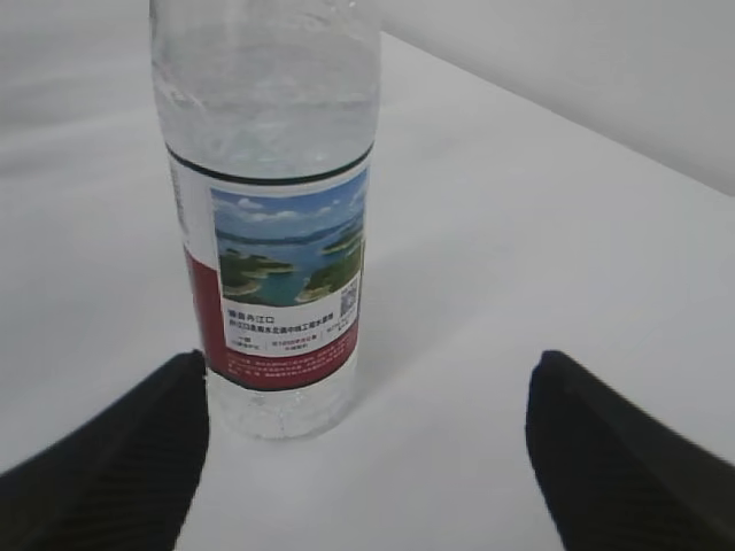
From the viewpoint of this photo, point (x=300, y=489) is 21.2 centimetres away.
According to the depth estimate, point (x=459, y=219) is 35.7 centimetres from the camera.
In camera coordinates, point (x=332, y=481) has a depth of 21.6 centimetres.
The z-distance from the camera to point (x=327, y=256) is 17.2 centimetres.
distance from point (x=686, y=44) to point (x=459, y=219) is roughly 22.1 centimetres
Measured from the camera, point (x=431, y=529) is 20.4 centimetres away.
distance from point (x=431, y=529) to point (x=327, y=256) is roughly 10.9 centimetres
